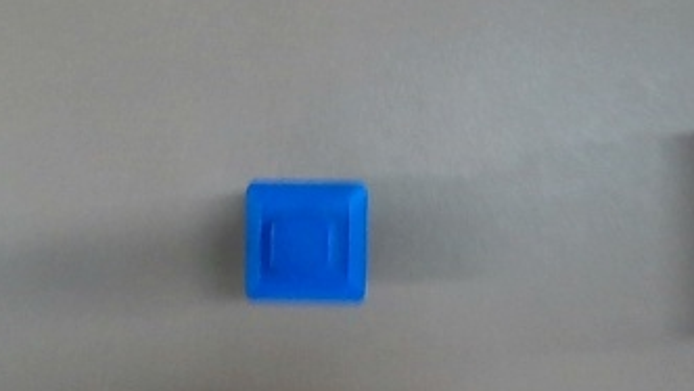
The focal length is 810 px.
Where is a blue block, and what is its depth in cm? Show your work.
Location: (304, 224)
Endpoints: (306, 182), (306, 302)
Apparent size = 302 - 182 = 120 px
Physical size ≈ 4.5 cm
Depth = focal length × physical size / apparent size = 810 × 4.5 / 120 = 30.4 cm
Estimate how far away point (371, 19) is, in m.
0.366
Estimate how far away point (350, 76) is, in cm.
36.7
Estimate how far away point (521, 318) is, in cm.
37.1
